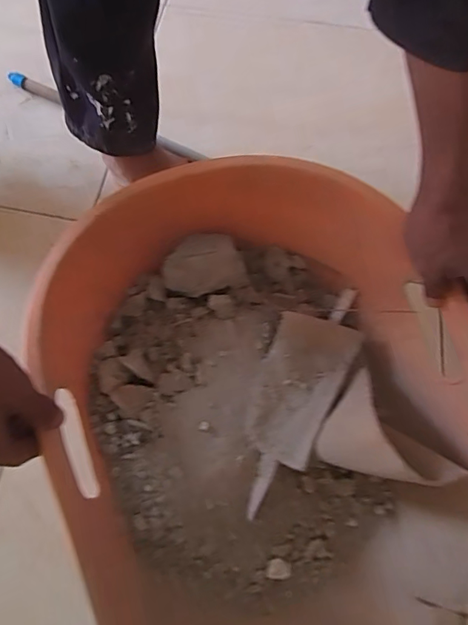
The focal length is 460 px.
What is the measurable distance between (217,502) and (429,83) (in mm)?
349

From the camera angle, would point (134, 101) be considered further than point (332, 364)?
Yes

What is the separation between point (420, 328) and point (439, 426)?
0.086 m

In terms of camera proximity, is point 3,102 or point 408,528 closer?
point 408,528

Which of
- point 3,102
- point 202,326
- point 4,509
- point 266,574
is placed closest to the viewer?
point 266,574

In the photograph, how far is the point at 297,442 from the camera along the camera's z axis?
426 millimetres

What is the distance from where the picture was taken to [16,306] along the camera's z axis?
610 millimetres

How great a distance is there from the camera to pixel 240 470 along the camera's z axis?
0.415m

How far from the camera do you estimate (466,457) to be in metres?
0.436

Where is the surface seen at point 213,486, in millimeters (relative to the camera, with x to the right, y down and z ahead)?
(-21, 141, 408)

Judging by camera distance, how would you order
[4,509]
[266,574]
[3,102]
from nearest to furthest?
[266,574], [4,509], [3,102]

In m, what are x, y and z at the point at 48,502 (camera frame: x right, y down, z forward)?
(-0.214, 0.210, 0.533)

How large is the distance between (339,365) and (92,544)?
26.3cm

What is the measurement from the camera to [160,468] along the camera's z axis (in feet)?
1.356

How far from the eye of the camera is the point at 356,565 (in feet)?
1.437

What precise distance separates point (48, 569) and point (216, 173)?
0.451 metres

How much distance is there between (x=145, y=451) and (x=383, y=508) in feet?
0.703

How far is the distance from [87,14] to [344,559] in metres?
0.564

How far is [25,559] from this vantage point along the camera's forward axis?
510mm

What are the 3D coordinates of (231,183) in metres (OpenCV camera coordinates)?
(-0.005, -0.131, 0.453)

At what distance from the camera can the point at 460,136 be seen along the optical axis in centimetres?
30.4

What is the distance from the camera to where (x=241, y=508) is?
0.407 meters

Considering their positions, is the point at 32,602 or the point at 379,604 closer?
the point at 379,604
